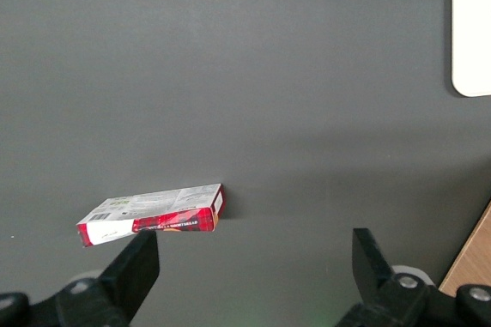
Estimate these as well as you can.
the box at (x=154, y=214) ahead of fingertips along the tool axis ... 33.7 centimeters.
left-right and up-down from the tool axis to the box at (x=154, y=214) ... Left: 17.7 centimeters, down: 14.4 centimeters.
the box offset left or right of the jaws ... Left: 17.7 centimeters.
